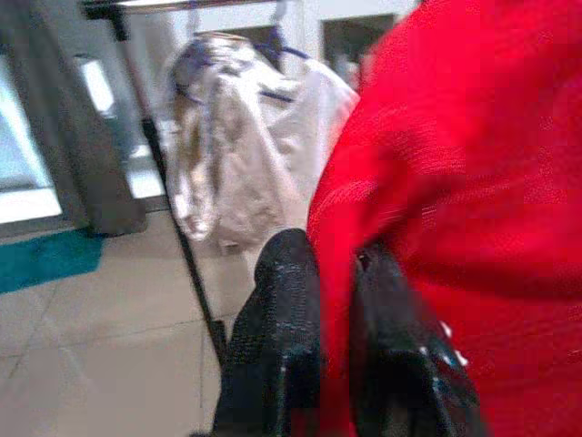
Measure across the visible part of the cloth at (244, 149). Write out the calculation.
Physical size ~ 31.3 cm
Endpoints: (210, 234), (276, 71)
Apparent size = sqrt((276 - 210)**2 + (234 - 71)**2) = 176 px
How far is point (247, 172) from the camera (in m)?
0.56
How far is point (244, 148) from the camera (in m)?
0.55
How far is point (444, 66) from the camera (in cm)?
9.0
